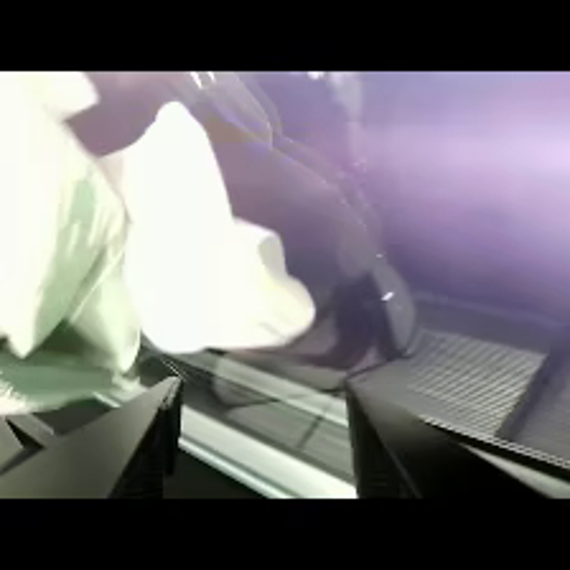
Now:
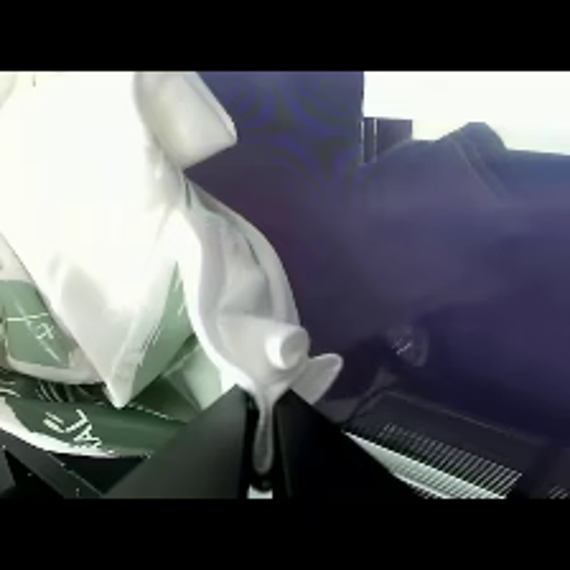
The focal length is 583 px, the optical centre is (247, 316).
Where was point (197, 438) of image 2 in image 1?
on the gripper
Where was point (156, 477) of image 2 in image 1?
on the gripper
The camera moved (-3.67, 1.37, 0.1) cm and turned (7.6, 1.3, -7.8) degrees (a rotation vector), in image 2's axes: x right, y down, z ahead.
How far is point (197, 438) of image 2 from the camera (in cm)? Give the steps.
Same point in image 1: it moves with the camera, so can't triangulate
Depth: about 12.3 cm
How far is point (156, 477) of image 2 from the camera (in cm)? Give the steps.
Same point in image 1: it moves with the camera, so can't triangulate
Depth: about 10.7 cm
